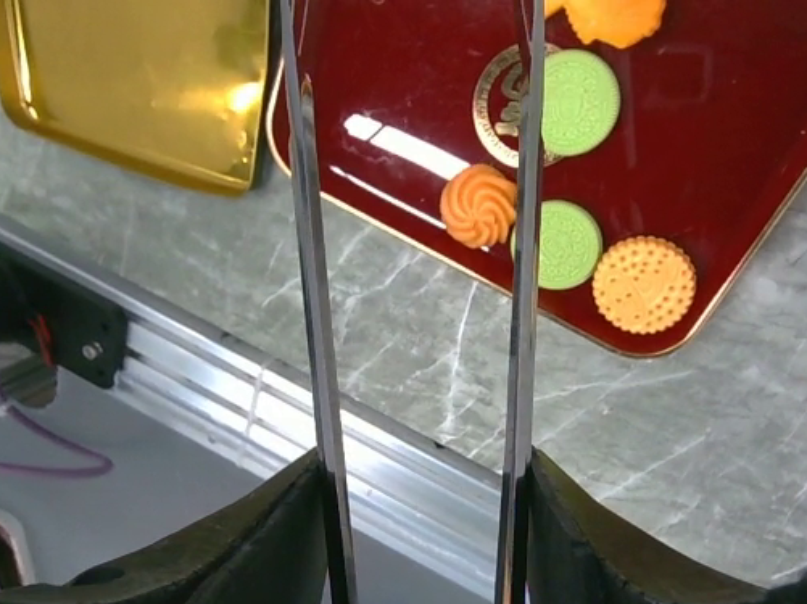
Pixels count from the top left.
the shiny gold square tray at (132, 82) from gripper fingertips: 33.2 centimeters
